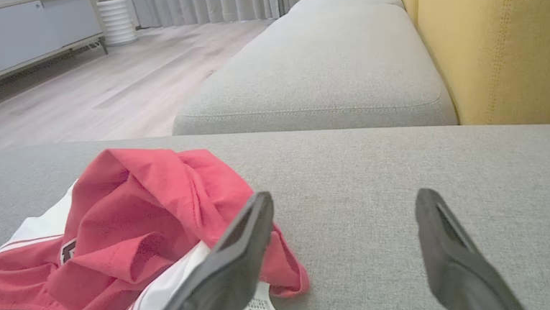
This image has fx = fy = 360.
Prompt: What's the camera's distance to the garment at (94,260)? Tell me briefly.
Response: Somewhere near 22.6 cm.

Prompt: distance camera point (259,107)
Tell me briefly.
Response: Maybe 68.4 cm.

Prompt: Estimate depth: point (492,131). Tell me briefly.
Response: It's 40.1 cm away.

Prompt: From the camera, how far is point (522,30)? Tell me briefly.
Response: The depth is 45.0 cm.

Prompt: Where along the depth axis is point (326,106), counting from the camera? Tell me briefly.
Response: 64.6 cm.

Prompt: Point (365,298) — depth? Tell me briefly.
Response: Close to 22.7 cm.

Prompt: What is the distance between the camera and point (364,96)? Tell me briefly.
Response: It's 63.9 cm away.

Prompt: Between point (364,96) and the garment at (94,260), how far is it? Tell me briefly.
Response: I get 52.1 cm.

